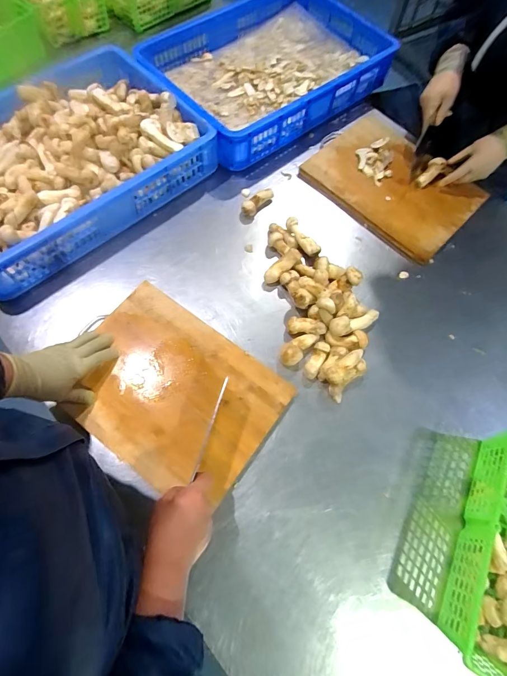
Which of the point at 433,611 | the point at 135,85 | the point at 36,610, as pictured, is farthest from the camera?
the point at 135,85

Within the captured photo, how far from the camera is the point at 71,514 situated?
23.1 centimetres

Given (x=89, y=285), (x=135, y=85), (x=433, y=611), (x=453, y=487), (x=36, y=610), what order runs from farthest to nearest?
1. (x=135, y=85)
2. (x=89, y=285)
3. (x=453, y=487)
4. (x=433, y=611)
5. (x=36, y=610)

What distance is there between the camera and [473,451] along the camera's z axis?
618 mm

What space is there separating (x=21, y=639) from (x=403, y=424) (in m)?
0.627

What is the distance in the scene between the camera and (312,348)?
26.20 inches

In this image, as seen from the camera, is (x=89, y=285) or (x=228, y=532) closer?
(x=228, y=532)

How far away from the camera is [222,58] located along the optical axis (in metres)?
0.990

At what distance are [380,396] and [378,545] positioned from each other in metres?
0.254

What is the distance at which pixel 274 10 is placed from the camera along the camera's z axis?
1033 millimetres

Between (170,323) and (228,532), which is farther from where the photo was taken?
(170,323)

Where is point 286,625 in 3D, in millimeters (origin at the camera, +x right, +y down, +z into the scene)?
(49, 429, 509)

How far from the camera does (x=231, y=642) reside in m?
0.505

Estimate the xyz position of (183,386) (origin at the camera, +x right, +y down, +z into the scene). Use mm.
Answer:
(-128, 89, 621)

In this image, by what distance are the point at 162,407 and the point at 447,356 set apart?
57.6 centimetres

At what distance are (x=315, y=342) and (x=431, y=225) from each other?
1.327 ft

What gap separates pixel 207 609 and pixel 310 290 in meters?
0.560

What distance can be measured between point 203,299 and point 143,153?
344 mm

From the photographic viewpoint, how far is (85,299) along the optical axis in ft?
2.318

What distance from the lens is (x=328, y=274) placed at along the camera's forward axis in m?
0.696

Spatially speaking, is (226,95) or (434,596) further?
(226,95)

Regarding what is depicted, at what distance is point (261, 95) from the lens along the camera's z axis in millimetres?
922

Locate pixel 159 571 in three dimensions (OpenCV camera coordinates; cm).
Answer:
(-10.6, 26.2, 38.4)
